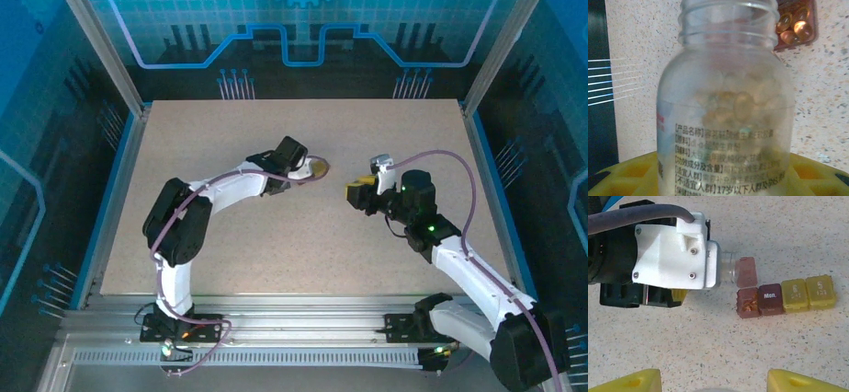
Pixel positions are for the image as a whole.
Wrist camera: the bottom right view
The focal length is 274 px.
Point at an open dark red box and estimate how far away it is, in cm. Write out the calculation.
Pixel: (746, 302)
Edge pixels: (746, 289), (749, 317)
Apparent span = √((749 − 746)² + (317 − 289)²) = 28 px
True span ≈ 3.7 cm
Distance from the camera = focal length × true span ÷ apparent span = 274 × 3.7 ÷ 28 = 36.2 cm
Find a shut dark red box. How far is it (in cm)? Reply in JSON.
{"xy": [771, 298], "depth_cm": 33.3}
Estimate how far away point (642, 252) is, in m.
0.24
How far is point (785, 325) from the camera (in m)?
0.33
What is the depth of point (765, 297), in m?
0.34
